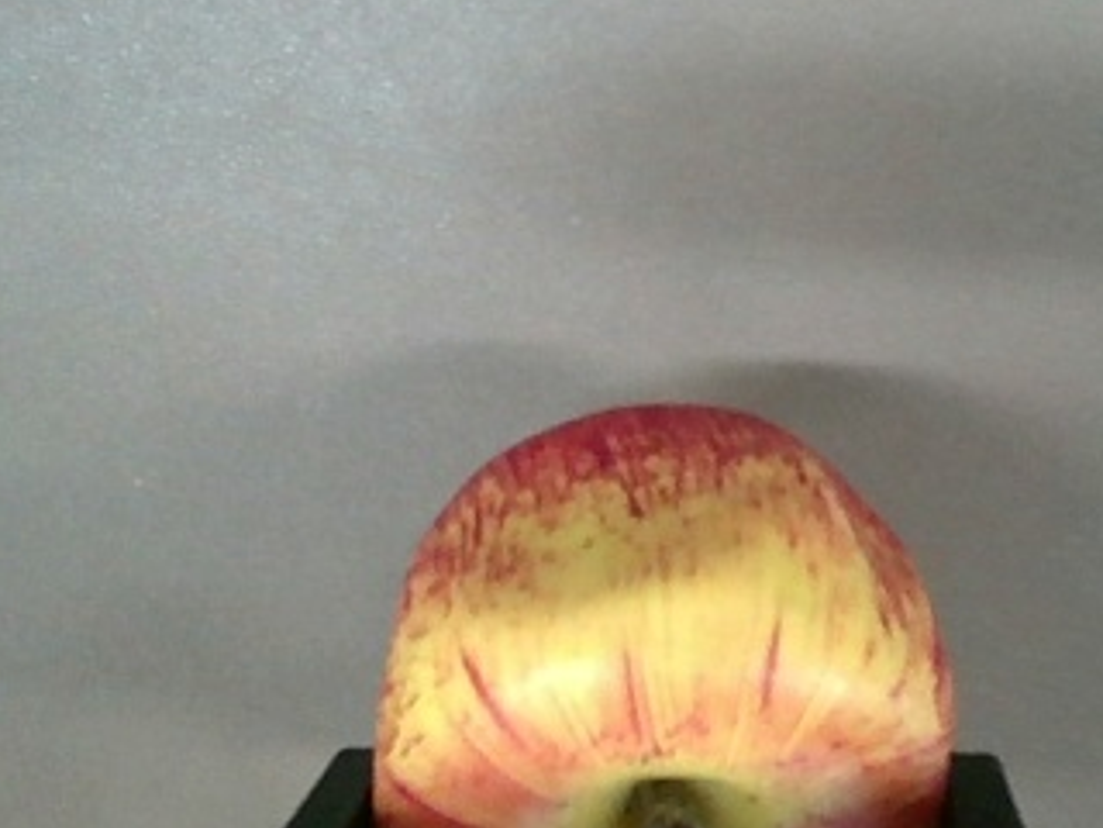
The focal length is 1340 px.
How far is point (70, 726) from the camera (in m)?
0.226
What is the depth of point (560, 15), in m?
0.206
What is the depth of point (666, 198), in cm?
21.2
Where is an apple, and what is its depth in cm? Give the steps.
Pixel: (663, 708)
Endpoints: (381, 722), (943, 784)
Size in pixels = √((943 - 381)² + (784 - 722)²) = 565 px
Actual size ≈ 6.0 cm
Distance from the camera = focal length · actual size / size in pixels = 1340 · 6.0 / 565 = 14.2 cm
